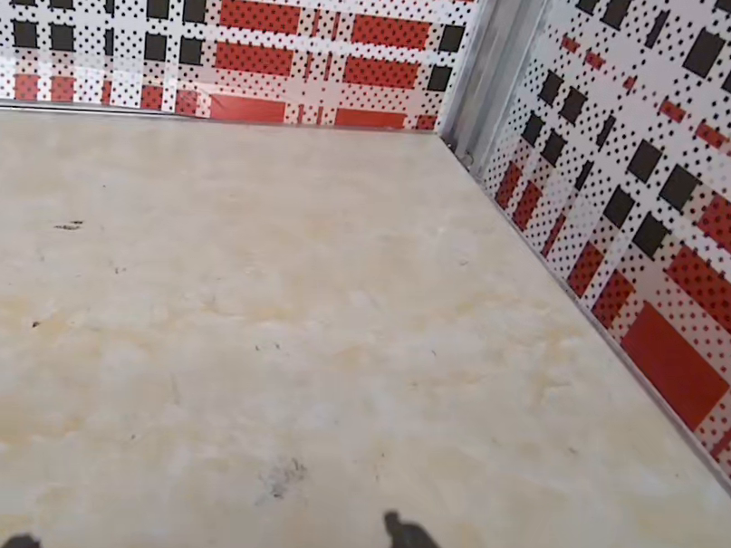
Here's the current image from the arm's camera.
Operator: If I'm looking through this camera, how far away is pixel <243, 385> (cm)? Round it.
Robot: Around 29 cm
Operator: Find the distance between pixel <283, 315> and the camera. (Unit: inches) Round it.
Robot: Around 13 in
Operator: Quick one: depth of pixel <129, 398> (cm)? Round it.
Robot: Around 27 cm
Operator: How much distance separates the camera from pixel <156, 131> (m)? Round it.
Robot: Around 0.48 m
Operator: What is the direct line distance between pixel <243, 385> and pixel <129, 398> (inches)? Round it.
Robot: Around 2 in
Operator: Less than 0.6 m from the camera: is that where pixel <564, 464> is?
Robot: Yep
